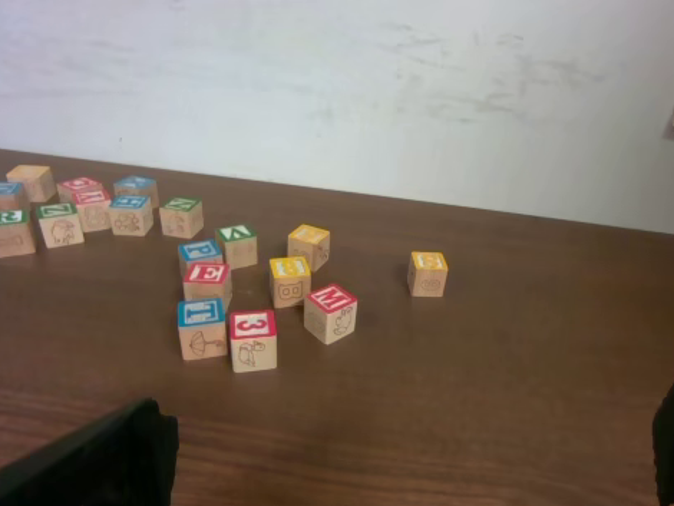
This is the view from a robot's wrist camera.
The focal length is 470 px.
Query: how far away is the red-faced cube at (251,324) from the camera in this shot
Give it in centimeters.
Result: 32.5 centimeters
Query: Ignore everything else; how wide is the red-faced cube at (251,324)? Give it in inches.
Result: 1.1 inches
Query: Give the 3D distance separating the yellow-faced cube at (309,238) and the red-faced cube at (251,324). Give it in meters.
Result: 0.132 meters
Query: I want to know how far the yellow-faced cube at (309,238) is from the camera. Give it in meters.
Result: 0.439 meters
